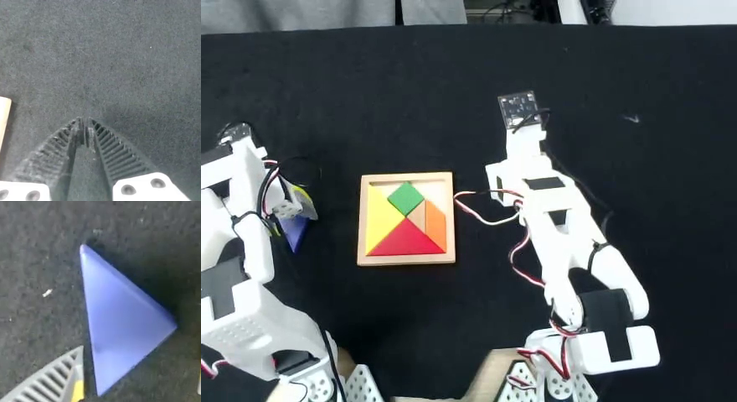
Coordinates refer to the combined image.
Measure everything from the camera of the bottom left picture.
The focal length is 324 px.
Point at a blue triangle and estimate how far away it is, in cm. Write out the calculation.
Position in the image: (122, 322)
Edges: (88, 320), (168, 311)
Apparent span = sqrt((168 - 88)**2 + (320 - 311)**2) = 81 px
Physical span ~ 3.2 cm
Distance = focal length * physical span / apparent span = 324 * 3.2 / 81 = 12.8 cm
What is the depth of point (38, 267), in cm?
11.6
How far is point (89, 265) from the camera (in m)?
0.11
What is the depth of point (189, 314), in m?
0.13
